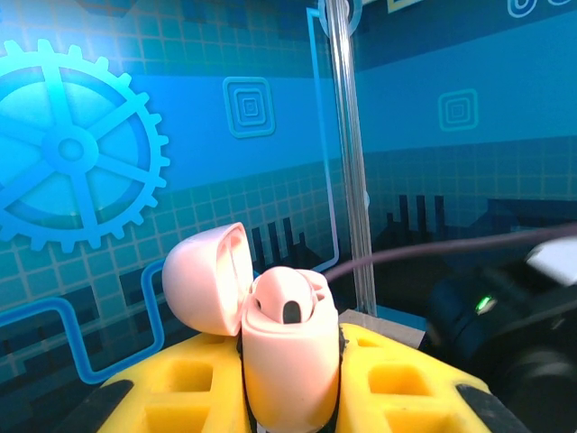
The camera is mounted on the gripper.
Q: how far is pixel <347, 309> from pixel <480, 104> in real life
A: 57.8 cm
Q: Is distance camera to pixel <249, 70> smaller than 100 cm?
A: yes
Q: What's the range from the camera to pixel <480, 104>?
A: 66.0 cm
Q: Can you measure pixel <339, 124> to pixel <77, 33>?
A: 56.6 cm
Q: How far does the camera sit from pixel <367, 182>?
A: 89.0 cm
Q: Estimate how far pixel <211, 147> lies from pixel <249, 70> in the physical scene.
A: 17.9 cm
